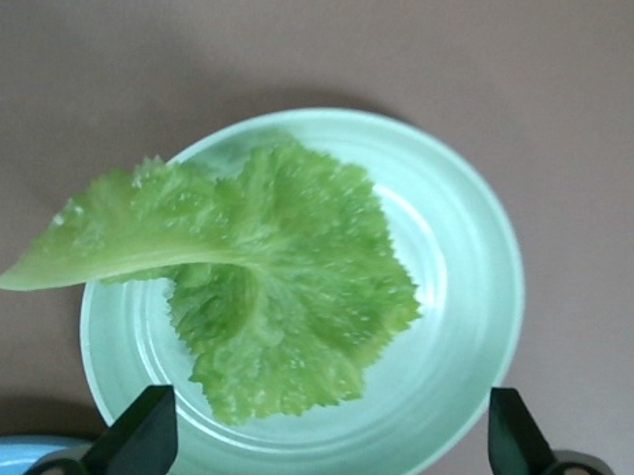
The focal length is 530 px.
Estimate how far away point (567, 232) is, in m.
0.29
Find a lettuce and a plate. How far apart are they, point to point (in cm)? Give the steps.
Lettuce: at (293, 293), depth: about 23.6 cm
Plate: at (326, 457), depth: about 27.4 cm
Difference across the image: about 9.2 cm
Depth difference = 27.4 - 23.6 = 3.8 cm
Total distance = sqrt(difference across the image^2 + depth difference^2) = sqrt(9.2^2 + 3.8^2) = 10.0 cm
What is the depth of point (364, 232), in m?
0.25
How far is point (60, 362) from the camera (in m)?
0.24
